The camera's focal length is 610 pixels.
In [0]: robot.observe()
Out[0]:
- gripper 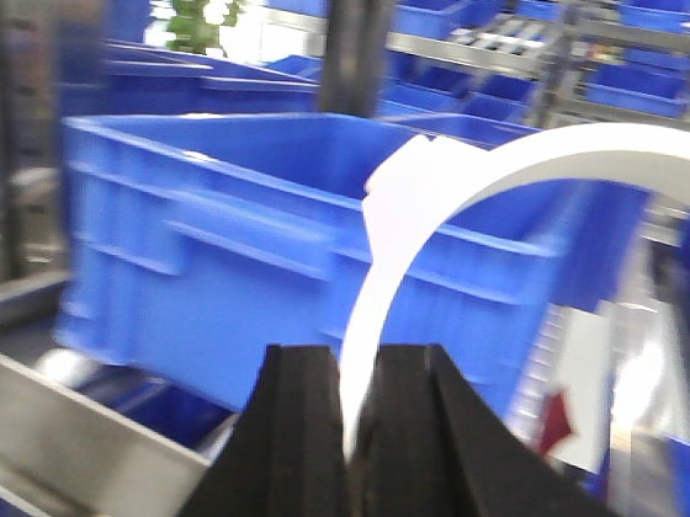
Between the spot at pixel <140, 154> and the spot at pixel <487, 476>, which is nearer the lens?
the spot at pixel <487, 476>

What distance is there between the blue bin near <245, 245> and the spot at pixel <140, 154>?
96 millimeters

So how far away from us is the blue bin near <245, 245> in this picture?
371 millimeters

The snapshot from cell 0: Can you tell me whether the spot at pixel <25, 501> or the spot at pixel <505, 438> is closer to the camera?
the spot at pixel <505, 438>

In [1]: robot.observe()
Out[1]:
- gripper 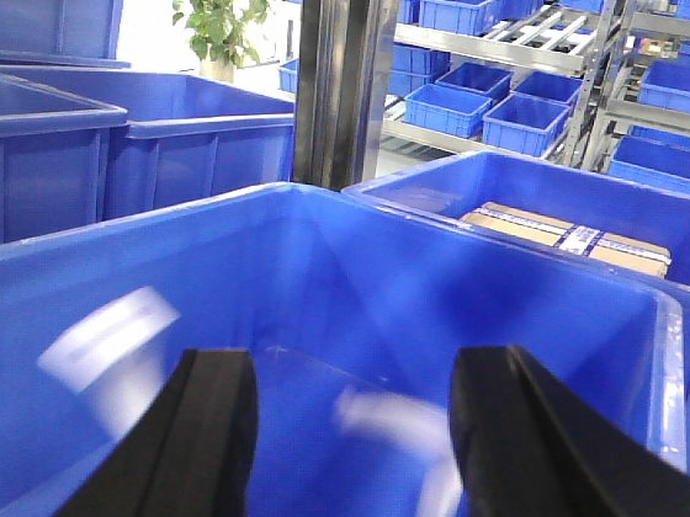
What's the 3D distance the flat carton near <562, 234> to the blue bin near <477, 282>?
381 millimeters

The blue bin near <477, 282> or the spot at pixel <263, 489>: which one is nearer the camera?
the spot at pixel <263, 489>

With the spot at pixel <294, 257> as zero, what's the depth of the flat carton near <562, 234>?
266 millimeters

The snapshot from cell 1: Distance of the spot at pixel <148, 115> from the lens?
1056 millimeters

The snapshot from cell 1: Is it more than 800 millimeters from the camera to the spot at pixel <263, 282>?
no

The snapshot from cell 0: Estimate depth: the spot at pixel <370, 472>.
86 millimeters

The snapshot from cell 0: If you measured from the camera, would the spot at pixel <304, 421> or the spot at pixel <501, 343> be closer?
the spot at pixel <304, 421>

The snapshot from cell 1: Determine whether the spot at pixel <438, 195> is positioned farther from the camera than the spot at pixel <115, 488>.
yes

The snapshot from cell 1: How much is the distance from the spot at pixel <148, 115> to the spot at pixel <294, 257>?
635 millimeters

